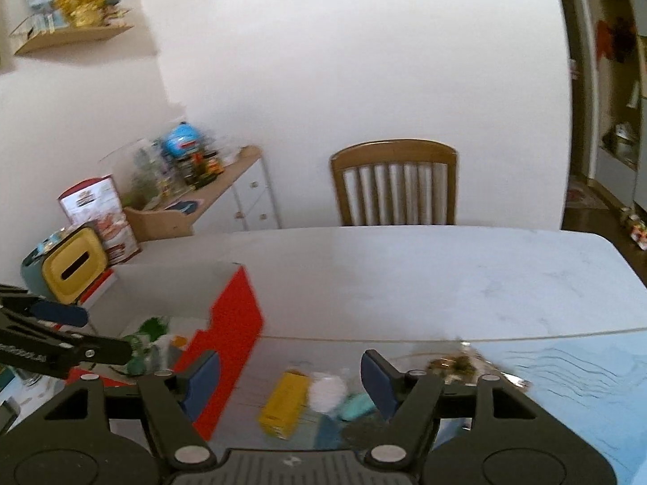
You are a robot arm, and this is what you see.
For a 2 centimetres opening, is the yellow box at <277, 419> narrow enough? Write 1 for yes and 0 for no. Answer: 0
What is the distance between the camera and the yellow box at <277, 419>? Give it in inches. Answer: 12.5 inches.
